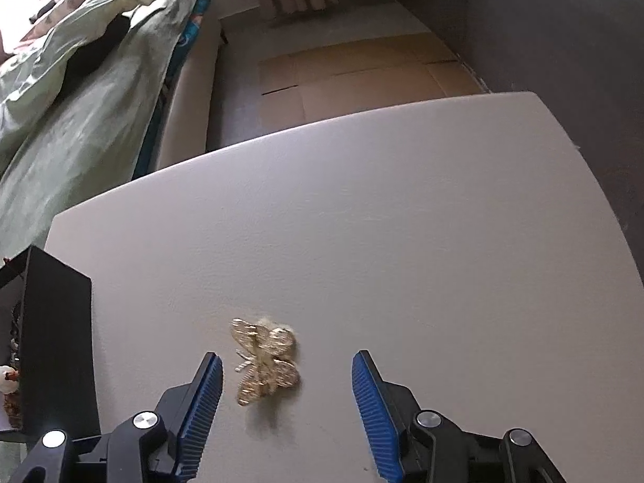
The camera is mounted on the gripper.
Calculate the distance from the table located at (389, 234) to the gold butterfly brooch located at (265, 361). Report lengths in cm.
8.9

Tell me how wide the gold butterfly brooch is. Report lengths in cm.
2.7

